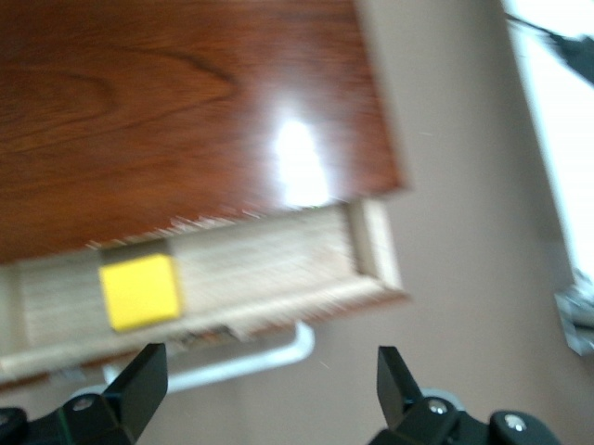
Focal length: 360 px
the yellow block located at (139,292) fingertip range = 0.16 metres.
